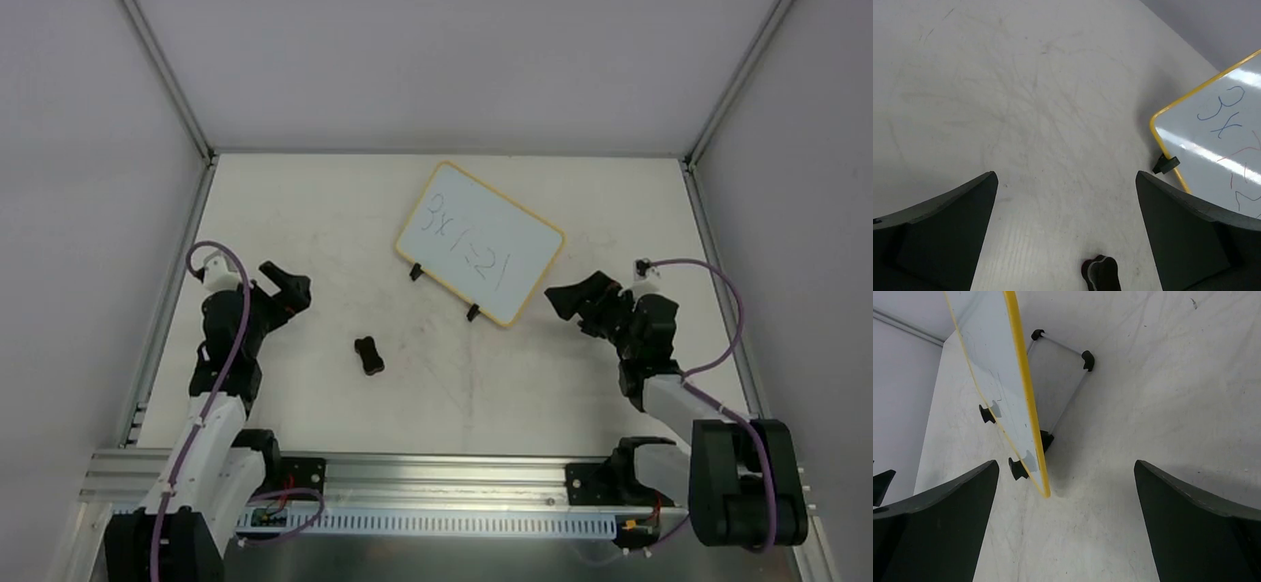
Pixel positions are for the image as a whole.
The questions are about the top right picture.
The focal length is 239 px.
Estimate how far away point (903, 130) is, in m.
0.212
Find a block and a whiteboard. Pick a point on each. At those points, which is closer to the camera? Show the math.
Block: at (1102, 274), depth ≈ 26.0 cm
Whiteboard: at (1218, 139), depth ≈ 36.5 cm
Comparison: 26.0 < 36.5
Closer to the camera: block
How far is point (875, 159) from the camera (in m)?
0.197
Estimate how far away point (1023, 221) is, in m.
0.250
